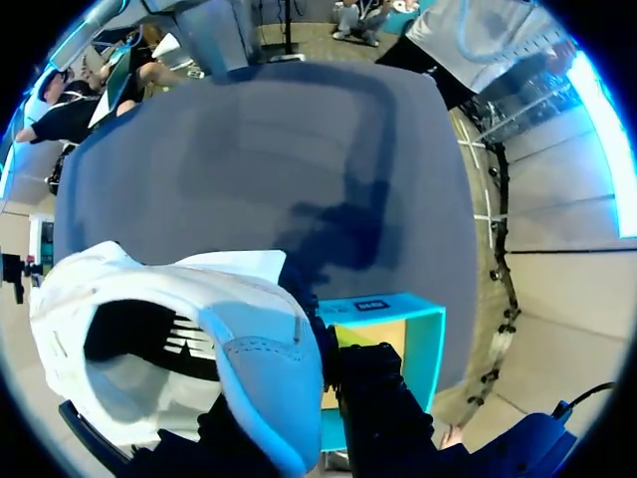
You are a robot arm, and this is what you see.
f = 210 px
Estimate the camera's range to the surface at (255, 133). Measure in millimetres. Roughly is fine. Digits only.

420

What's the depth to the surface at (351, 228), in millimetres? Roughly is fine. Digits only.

423

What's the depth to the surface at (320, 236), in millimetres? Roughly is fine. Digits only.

419

